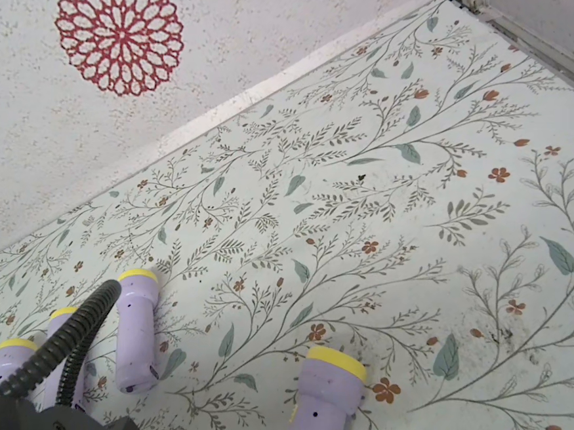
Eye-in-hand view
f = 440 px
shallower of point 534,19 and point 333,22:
point 534,19
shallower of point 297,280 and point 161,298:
point 297,280
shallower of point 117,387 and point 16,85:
point 117,387
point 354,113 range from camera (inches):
21.8
